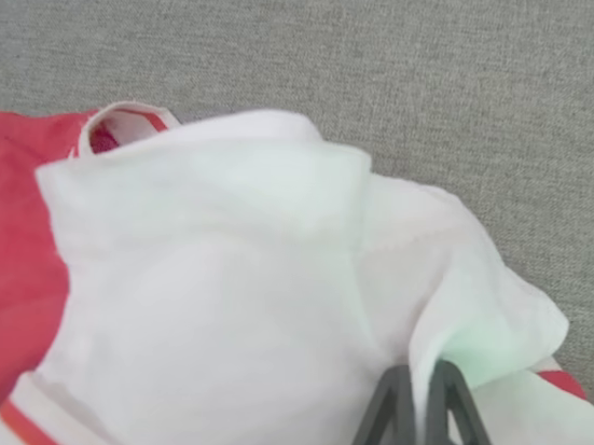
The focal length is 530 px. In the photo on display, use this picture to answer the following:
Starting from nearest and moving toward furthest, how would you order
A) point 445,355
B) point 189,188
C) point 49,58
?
point 445,355
point 189,188
point 49,58

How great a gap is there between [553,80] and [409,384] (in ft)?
0.466

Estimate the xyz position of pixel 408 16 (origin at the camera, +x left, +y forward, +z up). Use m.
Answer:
(-0.042, 0.206, 0.077)

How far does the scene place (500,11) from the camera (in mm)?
199

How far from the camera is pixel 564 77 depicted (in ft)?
0.597

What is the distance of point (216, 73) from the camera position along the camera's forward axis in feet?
0.693

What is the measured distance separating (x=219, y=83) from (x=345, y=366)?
13.8 centimetres

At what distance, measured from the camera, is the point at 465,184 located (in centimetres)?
17.3

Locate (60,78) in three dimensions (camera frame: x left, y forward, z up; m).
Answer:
(0.085, 0.225, 0.052)

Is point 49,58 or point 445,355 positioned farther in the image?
point 49,58

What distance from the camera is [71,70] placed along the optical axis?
0.226 meters

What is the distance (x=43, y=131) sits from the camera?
0.638 feet

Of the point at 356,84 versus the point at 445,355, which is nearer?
the point at 445,355

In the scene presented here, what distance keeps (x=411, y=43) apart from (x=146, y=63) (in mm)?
98

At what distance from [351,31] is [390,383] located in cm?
15.4

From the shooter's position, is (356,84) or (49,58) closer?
(356,84)

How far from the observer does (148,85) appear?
215mm

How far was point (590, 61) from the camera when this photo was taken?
0.599ft

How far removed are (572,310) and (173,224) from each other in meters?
0.116

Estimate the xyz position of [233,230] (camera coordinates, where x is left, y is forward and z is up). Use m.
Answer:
(0.012, 0.113, -0.002)

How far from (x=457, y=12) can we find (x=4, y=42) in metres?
0.175

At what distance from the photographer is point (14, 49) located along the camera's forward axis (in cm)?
23.6

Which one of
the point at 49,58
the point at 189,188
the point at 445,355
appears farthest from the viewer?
the point at 49,58
